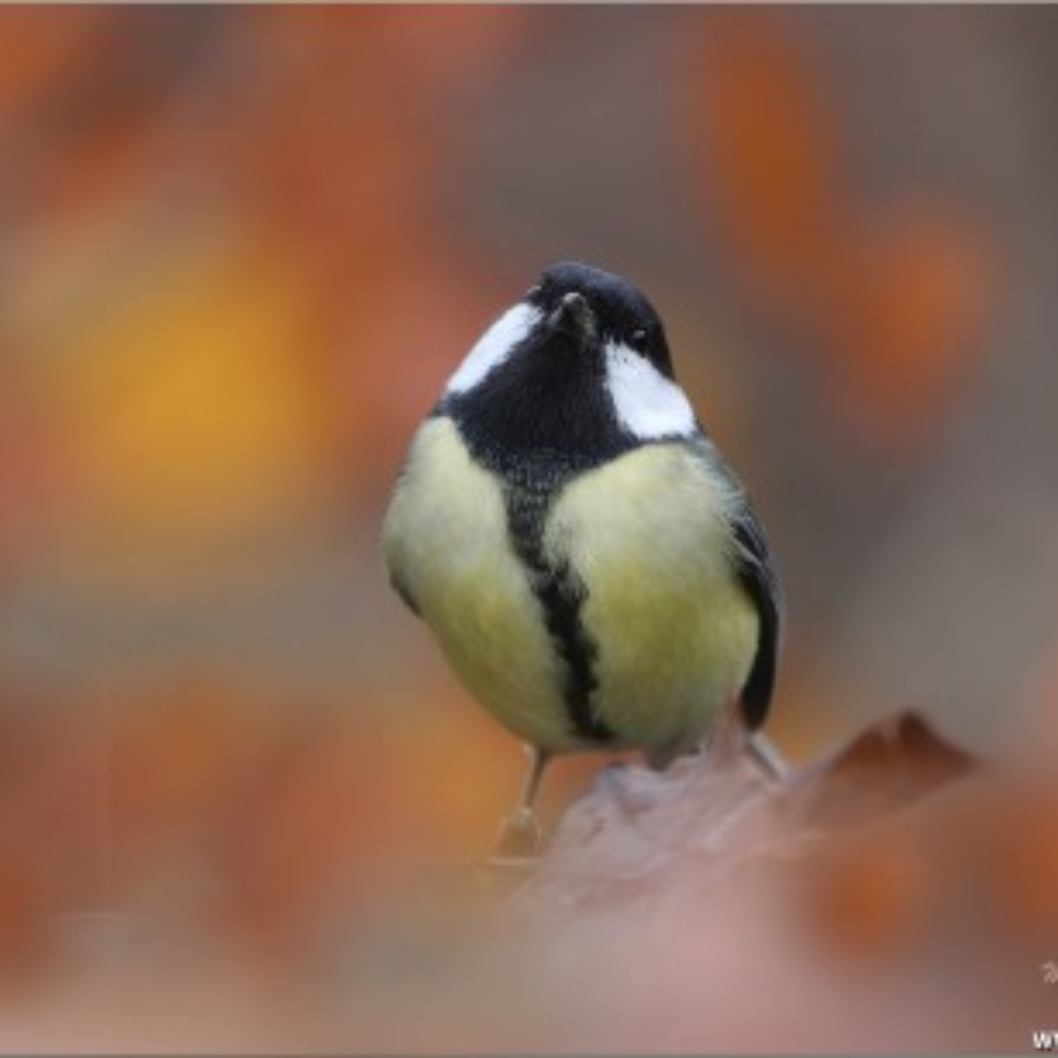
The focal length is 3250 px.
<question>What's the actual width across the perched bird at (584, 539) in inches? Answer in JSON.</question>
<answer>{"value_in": 2.0}</answer>
